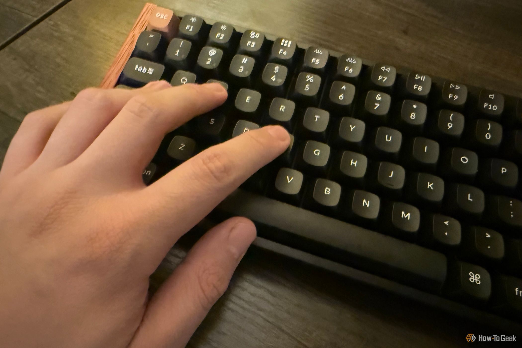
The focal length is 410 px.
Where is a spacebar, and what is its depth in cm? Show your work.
Pixel: (340, 241)
Endpoints: (223, 202), (445, 277)
Apparent size = √((445 − 223)² + (277 − 202)²) = 234 px
Real size ≈ 9.8 cm
Distance from the camera = focal length × real size / apparent size = 410 × 9.8 / 234 = 17.2 cm
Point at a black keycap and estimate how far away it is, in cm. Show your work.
Pixel: (467, 282)
Endpoints: (448, 272), (491, 293)
Apparent size = √((491 − 448)² + (293 − 272)²) = 48 px
Real size ≈ 1.9 cm
Distance from the camera = focal length × real size / apparent size = 410 × 1.9 / 48 = 16.2 cm
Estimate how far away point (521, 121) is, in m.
0.185
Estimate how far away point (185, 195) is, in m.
0.158
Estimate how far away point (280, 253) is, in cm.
17.6
